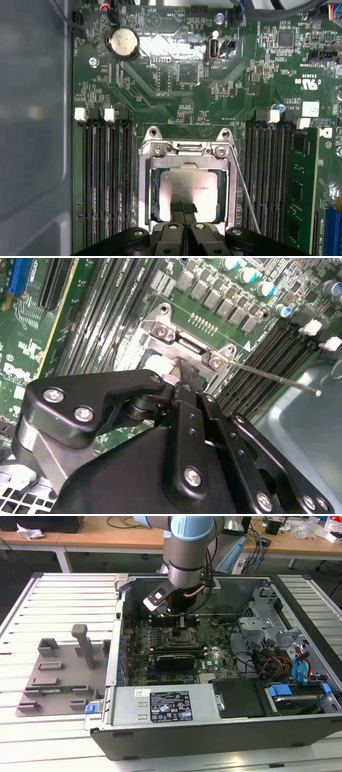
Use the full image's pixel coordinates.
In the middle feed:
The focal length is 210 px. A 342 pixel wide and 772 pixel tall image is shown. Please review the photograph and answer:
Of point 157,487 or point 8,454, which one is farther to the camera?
point 8,454

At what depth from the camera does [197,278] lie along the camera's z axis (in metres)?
0.14

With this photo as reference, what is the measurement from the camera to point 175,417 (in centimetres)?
8.9

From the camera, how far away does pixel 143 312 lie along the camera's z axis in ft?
0.48

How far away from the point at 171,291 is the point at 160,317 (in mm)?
19

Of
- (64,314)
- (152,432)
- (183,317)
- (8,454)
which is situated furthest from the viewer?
(8,454)

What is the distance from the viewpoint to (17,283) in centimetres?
12.7

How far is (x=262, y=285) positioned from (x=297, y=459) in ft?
0.39

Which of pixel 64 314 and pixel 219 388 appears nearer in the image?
pixel 64 314

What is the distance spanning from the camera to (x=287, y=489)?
85 millimetres

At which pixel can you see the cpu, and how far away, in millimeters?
[157, 362], 156 millimeters

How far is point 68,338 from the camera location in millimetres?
150

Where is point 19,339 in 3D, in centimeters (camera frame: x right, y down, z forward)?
(-11.0, -3.3, 15.3)

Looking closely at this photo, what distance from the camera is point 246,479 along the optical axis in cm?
7.1

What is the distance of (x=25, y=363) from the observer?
161mm

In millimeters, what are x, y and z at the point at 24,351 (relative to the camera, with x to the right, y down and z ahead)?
(-109, -25, 157)

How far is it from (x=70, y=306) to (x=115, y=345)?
40 millimetres

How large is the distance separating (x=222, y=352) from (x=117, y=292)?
0.08 metres
